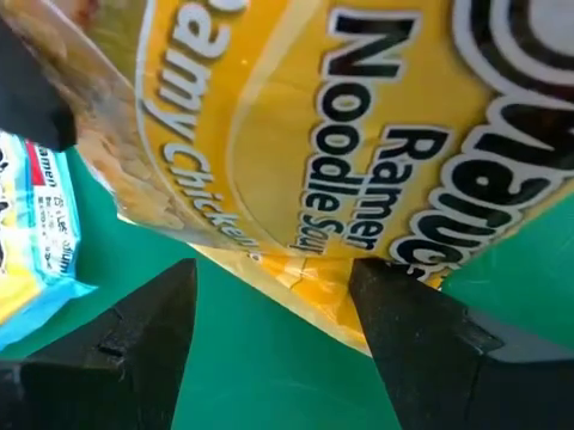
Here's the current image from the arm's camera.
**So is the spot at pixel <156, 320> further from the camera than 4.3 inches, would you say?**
no

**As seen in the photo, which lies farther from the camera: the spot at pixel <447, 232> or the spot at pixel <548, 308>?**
The spot at pixel <548, 308> is the more distant one.

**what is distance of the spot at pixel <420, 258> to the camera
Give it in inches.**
Approximately 3.4 inches.

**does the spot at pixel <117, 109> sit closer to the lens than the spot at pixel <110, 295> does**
yes

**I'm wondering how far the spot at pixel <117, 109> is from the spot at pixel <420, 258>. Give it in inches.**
Close to 2.6 inches.

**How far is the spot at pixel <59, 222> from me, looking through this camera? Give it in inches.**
The spot at pixel <59, 222> sits about 6.2 inches away.

